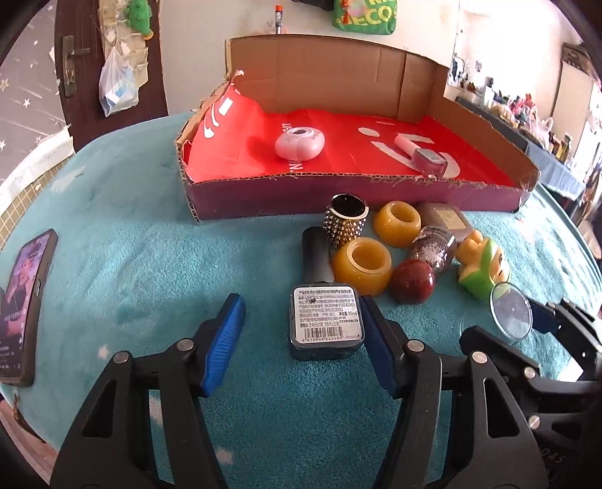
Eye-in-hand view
Hey, how wide's the white puck? Give it in cm. Reply in plain English.
Around 4.8 cm across.
the depth at the small bottle @ (427, 157)? Give it in cm. Reply in plain English.
I'd say 21.3 cm.
how far away is the dark nail-polish bottle @ (326, 323) from the camera in this shot
Give it in cm. Reply in plain English.
That's 9.7 cm.
For my depth test, please say which of the white puck and the red ball is the farther object. Reply in plain English.
My answer is the white puck.
